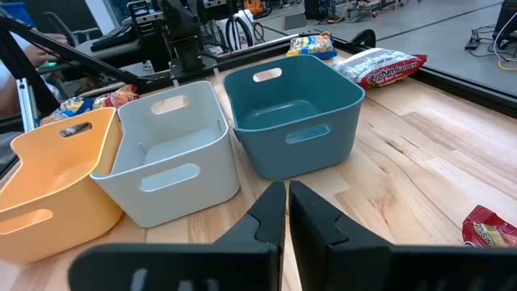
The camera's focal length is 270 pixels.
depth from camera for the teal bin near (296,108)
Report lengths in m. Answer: About 0.450 m
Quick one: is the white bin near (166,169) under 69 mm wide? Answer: No
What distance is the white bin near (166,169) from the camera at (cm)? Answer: About 24.0 cm
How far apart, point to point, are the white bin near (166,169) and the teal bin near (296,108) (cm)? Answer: About 27.0 cm
